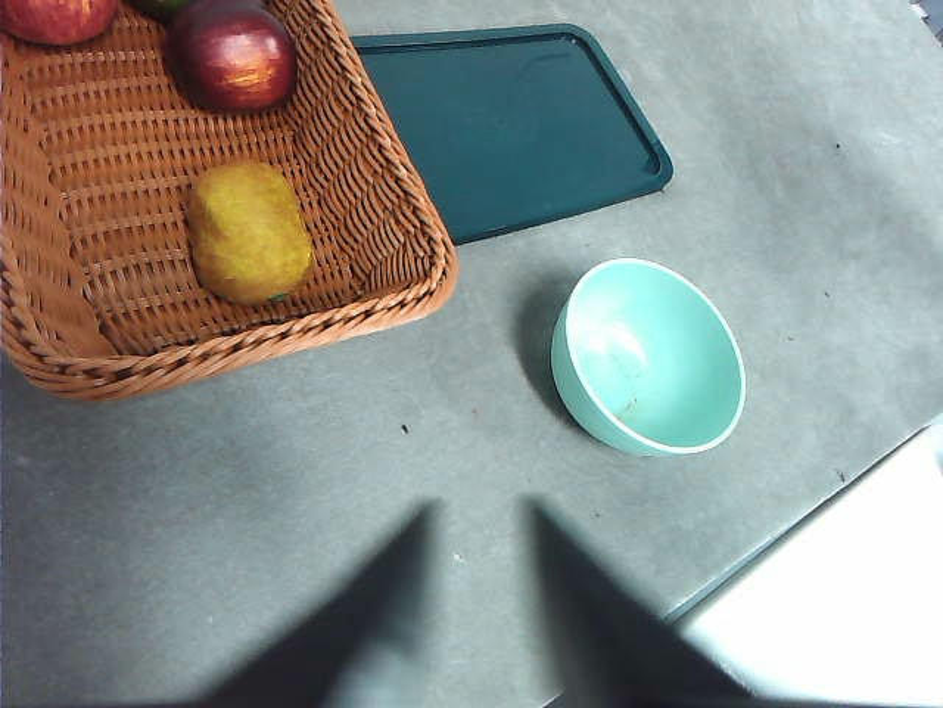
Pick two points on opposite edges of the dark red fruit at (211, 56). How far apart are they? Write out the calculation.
True size ≈ 6.8 cm
Edges: (167, 56), (295, 56)
Size in the image = 295 − 167 = 128 px
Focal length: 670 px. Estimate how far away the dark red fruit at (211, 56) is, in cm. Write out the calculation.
Distance = focal length × true size / size in the image = 670 × 6.8 / 128 = 35.6 cm
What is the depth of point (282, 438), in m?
0.331
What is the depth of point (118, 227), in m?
0.328
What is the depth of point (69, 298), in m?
0.292
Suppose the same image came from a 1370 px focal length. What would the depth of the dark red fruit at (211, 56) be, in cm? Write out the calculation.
Distance = focal length × true size / size in the image = 1370 × 6.8 / 128 = 72.8 cm
